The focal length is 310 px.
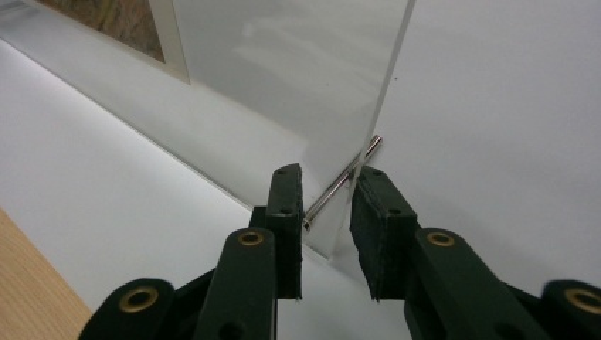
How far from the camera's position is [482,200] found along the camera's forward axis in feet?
0.470

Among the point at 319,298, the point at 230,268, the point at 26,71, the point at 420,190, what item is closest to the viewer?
the point at 230,268

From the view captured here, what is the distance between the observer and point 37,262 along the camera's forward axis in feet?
0.469

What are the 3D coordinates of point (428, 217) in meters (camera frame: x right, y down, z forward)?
(0.059, 0.022, 0.141)

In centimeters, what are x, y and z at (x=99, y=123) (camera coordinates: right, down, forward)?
(-12.1, -2.8, 18.6)

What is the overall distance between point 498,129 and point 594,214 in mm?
56

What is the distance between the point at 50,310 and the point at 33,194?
0.218 ft

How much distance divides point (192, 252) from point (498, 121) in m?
0.172

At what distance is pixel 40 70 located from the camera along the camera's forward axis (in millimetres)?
217

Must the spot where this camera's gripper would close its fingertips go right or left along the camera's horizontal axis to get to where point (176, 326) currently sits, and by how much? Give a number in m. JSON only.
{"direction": "left", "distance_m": 0.032}

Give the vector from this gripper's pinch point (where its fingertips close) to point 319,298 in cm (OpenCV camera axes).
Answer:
(-0.1, 4.6, 1.4)

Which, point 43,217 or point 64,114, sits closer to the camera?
point 43,217

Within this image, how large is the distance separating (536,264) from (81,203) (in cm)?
21.4

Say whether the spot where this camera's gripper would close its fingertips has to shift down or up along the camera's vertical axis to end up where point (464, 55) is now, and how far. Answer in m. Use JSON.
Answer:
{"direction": "up", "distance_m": 0.079}

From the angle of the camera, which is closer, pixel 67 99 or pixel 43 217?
pixel 43 217

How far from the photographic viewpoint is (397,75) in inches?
7.46

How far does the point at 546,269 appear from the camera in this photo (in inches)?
4.94

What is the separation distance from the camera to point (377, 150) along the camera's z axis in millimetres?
162

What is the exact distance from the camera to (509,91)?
0.580 feet

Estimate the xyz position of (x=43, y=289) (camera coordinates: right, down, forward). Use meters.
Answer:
(-0.114, 0.054, 0.136)

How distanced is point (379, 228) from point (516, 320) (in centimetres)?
3.3

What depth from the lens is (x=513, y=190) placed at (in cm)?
14.5

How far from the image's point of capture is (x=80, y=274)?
0.139 metres

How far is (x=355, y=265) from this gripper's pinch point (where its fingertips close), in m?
0.042

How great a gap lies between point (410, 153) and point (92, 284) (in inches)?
6.38

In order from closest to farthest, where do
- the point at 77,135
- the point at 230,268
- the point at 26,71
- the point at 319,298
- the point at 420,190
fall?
the point at 230,268 < the point at 319,298 < the point at 420,190 < the point at 77,135 < the point at 26,71

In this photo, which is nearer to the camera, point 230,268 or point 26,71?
point 230,268
